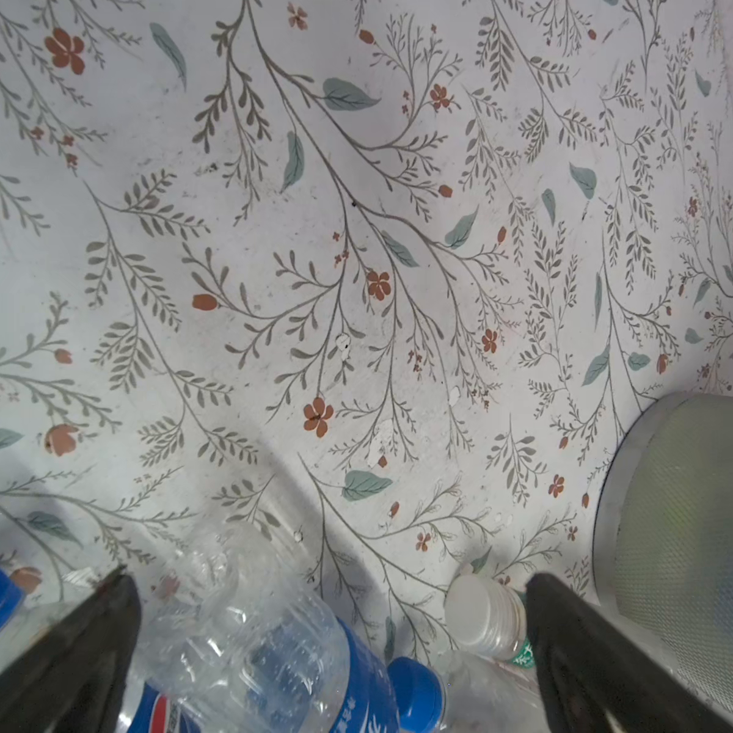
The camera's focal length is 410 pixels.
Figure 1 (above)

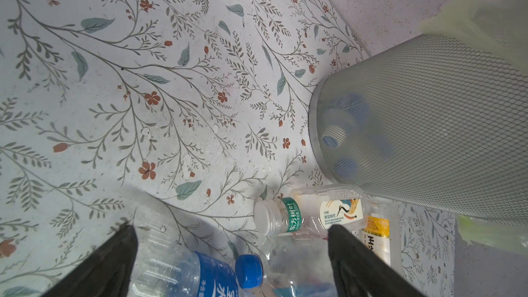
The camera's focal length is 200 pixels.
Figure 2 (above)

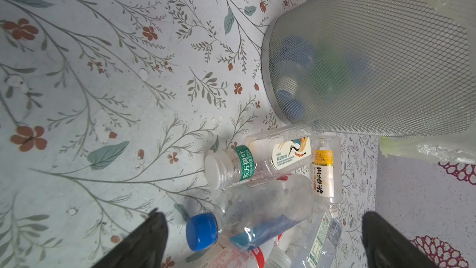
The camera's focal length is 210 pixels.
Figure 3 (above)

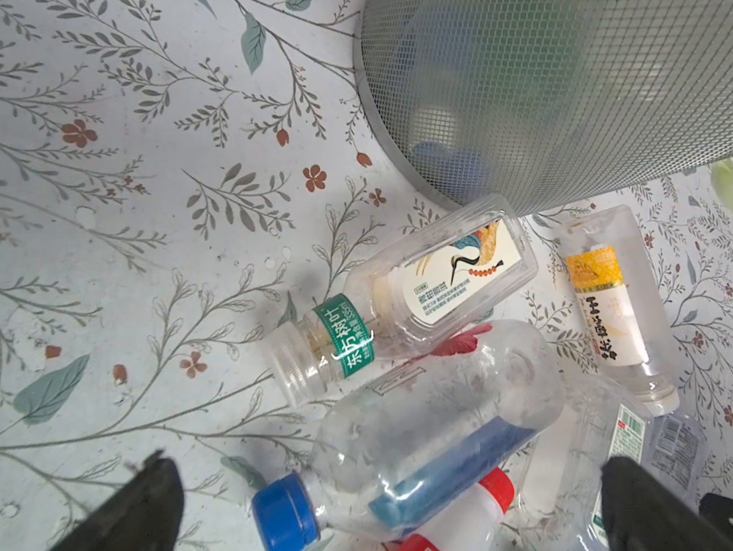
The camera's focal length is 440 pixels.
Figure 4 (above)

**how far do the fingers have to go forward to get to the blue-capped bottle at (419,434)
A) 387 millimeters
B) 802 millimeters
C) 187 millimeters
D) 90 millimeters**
D) 90 millimeters

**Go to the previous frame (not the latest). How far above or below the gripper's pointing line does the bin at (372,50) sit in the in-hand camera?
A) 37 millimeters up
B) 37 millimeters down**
A) 37 millimeters up

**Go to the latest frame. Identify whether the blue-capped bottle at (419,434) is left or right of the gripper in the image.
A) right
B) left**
A) right

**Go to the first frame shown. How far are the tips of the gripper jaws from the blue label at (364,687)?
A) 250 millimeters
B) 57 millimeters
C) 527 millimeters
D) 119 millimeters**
D) 119 millimeters

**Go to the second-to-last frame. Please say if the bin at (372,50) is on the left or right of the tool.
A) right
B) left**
A) right

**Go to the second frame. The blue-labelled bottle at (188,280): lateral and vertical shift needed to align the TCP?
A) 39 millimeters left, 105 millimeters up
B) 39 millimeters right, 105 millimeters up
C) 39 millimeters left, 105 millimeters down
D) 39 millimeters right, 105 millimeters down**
C) 39 millimeters left, 105 millimeters down

